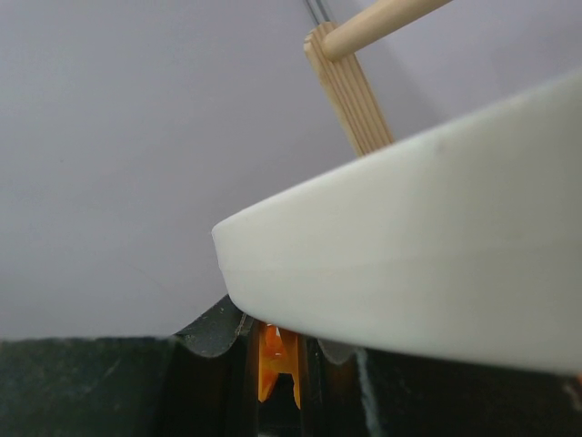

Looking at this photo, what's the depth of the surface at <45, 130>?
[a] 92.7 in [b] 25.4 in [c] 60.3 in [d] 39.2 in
[b] 25.4 in

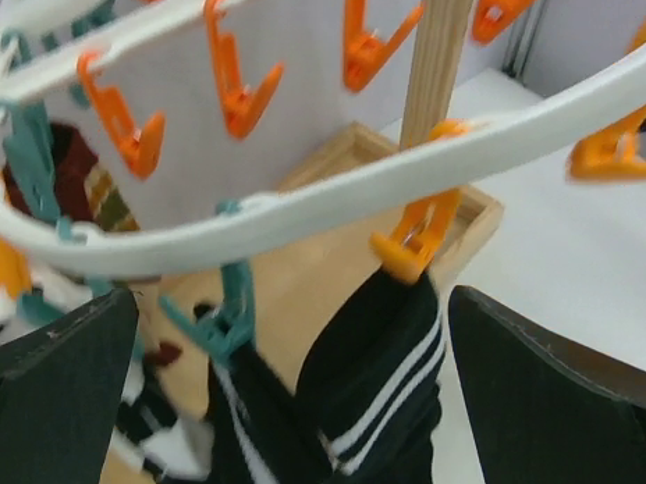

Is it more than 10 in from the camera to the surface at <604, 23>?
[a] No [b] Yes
[b] Yes

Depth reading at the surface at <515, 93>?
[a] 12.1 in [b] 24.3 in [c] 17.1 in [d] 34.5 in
[d] 34.5 in

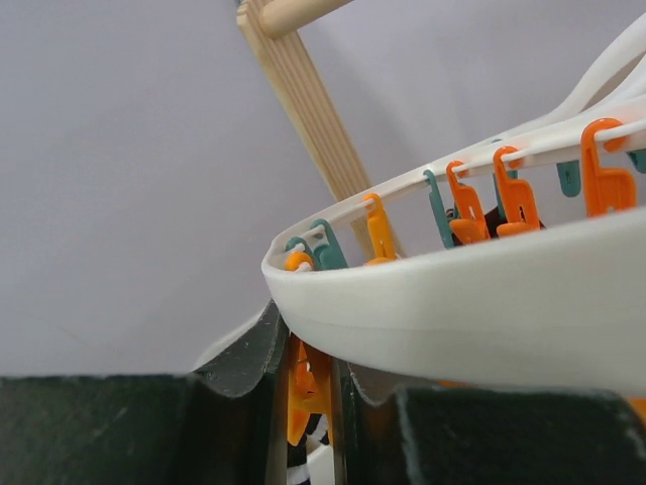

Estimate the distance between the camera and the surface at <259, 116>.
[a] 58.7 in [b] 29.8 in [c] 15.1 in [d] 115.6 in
[b] 29.8 in

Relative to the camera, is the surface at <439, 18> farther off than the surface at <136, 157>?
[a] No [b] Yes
[a] No

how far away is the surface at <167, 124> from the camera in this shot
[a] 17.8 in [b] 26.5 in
[b] 26.5 in

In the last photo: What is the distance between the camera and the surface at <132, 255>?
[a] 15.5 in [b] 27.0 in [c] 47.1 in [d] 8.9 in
[b] 27.0 in

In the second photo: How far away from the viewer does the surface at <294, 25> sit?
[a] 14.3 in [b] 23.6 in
[b] 23.6 in

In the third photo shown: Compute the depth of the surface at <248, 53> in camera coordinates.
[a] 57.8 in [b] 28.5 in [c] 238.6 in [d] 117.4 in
[b] 28.5 in

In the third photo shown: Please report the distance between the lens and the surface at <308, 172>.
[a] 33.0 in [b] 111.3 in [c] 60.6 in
[a] 33.0 in

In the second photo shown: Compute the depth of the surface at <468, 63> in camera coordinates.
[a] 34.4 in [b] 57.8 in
[a] 34.4 in

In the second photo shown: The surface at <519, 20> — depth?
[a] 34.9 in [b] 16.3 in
[a] 34.9 in

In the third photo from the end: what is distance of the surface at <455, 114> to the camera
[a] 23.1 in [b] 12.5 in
[a] 23.1 in

